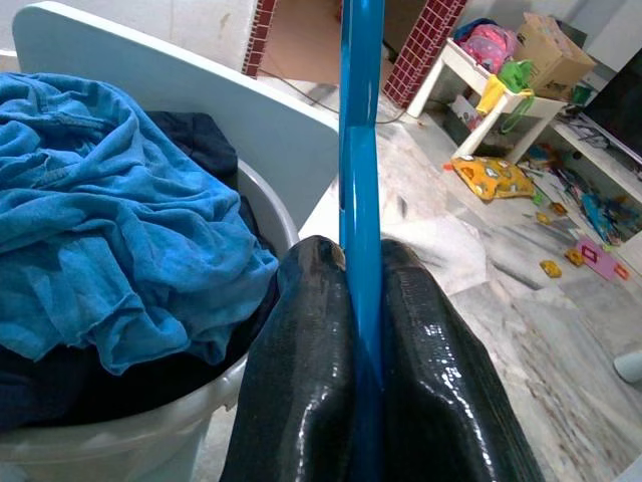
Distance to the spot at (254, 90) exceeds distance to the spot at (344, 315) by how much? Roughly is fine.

~38 cm

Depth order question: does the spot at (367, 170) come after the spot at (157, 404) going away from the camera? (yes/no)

no

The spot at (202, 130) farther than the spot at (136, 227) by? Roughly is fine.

~20 cm

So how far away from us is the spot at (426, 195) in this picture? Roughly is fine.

~160 cm

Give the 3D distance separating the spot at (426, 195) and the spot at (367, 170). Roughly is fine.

~157 cm

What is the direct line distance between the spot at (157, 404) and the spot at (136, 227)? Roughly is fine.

~11 cm

